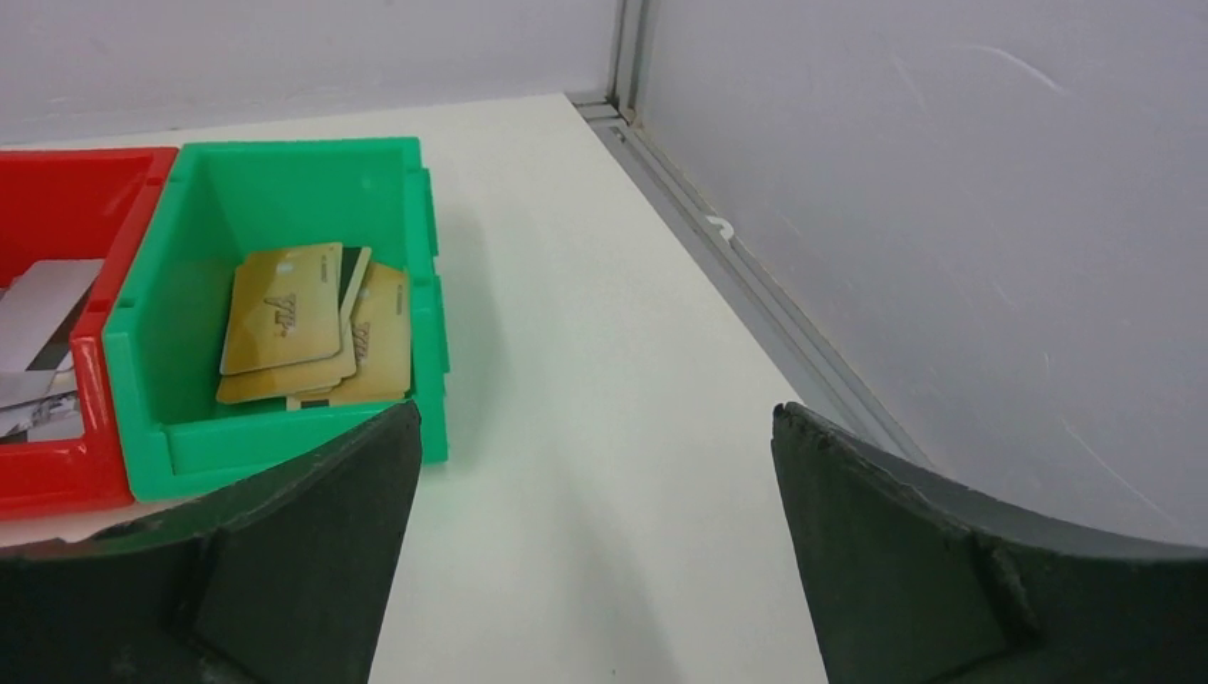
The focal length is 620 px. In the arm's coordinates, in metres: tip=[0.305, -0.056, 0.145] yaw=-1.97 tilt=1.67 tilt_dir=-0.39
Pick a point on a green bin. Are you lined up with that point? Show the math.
Green bin: at (258, 195)
Where the gripper would land if lowered vertically: (567, 625)
Error right in the image ≈ -0.180 m
Error up in the image ≈ 0.200 m
Image right, in the arm's axes = (cos(yaw), sin(yaw)) = (cos(-1.97), sin(-1.97)) = (-0.389, -0.921)
Image up, in the arm's axes = (-sin(yaw), cos(yaw)) = (0.921, -0.389)
Move = error right × image right + error up × image up = -0.180 × (-0.389, -0.921) + 0.200 × (0.921, -0.389) = (0.254, 0.088) m
Target = tip + move = (0.305, -0.056) + (0.254, 0.088) = (0.559, 0.032) m
Distance to move = √(0.254² + 0.088²) = 0.269 m
Lined up (within 0.02 m)? 0.269 ≥ 0.02, so no
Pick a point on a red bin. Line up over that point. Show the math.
Red bin: at (81, 193)
Where the gripper would land if lowered vertically: (567, 625)
Error right in the image ≈ -0.261 m
Error up in the image ≈ 0.183 m
Image right, in the arm's axes = (cos(yaw), sin(yaw)) = (cos(-1.97), sin(-1.97)) = (-0.389, -0.921)
Image up, in the arm's axes = (-sin(yaw), cos(yaw)) = (0.921, -0.389)
Move = error right × image right + error up × image up = -0.261 × (-0.389, -0.921) + 0.183 × (0.921, -0.389) = (0.270, 0.169) m
Target = tip + move = (0.305, -0.056) + (0.270, 0.169) = (0.575, 0.113) m
Distance to move = √(0.270² + 0.169²) = 0.319 m
Already lined up (within 0.02 m)? 0.319 ≥ 0.02, so no
